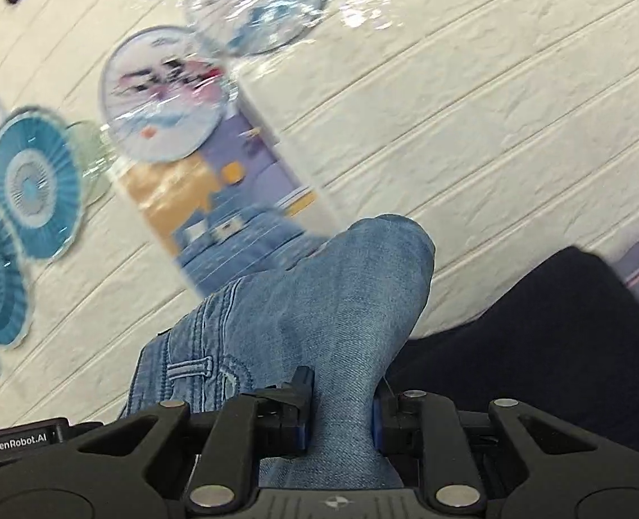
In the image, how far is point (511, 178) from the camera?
421 mm

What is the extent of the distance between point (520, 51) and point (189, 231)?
1.467 ft

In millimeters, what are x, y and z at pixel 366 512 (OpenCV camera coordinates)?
(6, 36, 52)

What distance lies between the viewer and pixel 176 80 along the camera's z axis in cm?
45.9

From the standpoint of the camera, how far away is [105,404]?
60.1 centimetres

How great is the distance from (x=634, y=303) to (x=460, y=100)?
0.28 m

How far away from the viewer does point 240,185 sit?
18.81 inches

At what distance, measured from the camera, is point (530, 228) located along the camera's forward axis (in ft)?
1.41

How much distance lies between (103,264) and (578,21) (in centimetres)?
69.2

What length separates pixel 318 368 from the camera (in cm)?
12.9

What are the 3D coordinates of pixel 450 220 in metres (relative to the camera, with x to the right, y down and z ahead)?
(0.144, -0.044, 0.445)

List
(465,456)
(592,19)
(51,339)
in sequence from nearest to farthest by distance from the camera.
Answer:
(465,456)
(592,19)
(51,339)

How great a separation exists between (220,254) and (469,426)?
450mm

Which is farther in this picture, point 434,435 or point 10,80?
point 10,80

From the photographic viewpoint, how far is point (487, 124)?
1.355ft

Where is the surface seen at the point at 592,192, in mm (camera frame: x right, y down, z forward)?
(313, -79, 403)

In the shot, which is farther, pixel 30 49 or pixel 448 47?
pixel 30 49

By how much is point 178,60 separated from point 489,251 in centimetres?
43.5

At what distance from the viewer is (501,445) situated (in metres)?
0.07

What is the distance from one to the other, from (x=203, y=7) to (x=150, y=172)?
0.22m

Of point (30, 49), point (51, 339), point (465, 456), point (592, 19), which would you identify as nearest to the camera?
point (465, 456)

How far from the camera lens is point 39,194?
1.743ft

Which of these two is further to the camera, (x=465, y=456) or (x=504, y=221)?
(x=504, y=221)
